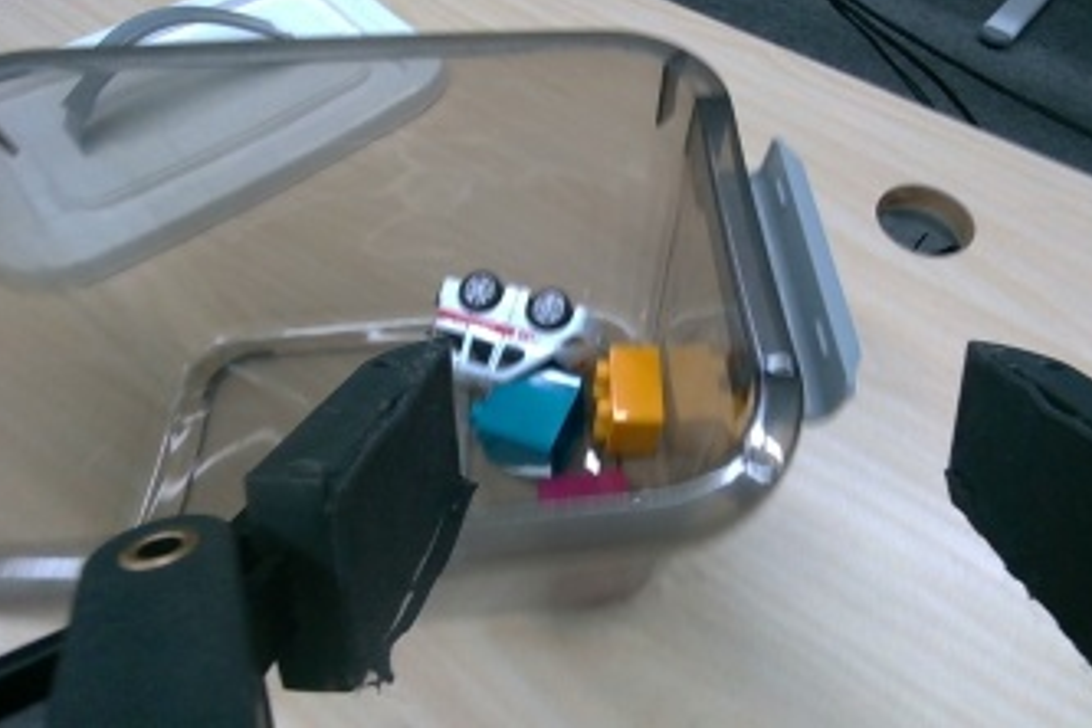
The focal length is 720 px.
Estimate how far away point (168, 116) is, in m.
0.23
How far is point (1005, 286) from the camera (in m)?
0.34
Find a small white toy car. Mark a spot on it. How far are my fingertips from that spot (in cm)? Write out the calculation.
Where the fingertips would meet: at (698, 375), depth: about 11.2 cm
Small white toy car: at (513, 326), depth: about 26.4 cm
Forward = object depth - fingertip depth = 26.4 - 11.2 = 15.2 cm
Right of the fingertips: about -5.6 cm
Down from the fingertips: about -0.9 cm
Straight-line distance = sqrt(forward^2 + right^2 + down^2) = sqrt(15.2^2 + (-5.6)^2 + (-0.9)^2) = 16.2 cm
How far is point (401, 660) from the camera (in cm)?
24.1
